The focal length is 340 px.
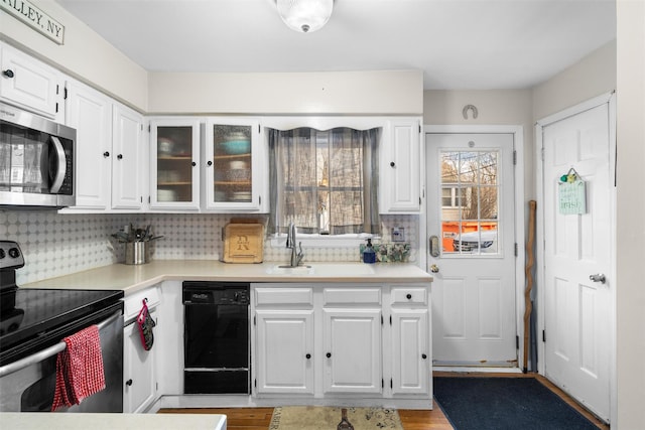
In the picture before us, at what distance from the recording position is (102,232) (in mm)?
2664

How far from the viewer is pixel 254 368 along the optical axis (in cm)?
233

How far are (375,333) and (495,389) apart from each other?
1172mm

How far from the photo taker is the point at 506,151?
9.80 feet

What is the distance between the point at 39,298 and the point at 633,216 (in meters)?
2.26

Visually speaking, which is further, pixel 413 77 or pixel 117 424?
pixel 413 77

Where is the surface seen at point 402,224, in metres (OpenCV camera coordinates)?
(0.70, 0.08, 2.96)

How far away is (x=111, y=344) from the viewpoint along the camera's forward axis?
178 cm

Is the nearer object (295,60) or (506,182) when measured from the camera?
(295,60)

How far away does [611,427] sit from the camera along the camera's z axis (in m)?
2.13

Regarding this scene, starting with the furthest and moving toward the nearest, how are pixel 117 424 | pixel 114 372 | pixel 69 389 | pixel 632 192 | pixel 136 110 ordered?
pixel 136 110, pixel 114 372, pixel 69 389, pixel 117 424, pixel 632 192

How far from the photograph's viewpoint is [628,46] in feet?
1.65

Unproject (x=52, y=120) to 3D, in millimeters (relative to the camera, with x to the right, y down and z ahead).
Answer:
(-1442, -507, 1818)

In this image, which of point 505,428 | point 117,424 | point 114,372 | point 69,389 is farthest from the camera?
point 505,428

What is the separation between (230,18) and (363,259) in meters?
1.97

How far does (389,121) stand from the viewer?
2.67 meters

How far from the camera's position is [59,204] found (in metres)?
1.76

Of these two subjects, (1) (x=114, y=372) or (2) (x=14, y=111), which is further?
(1) (x=114, y=372)

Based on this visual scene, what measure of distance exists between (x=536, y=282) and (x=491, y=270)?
1.21ft

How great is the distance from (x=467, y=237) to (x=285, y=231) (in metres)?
1.59

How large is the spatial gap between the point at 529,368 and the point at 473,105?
2326 mm

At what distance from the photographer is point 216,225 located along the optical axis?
2982 mm

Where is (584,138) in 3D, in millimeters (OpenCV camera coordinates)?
(1849, -542, 2404)
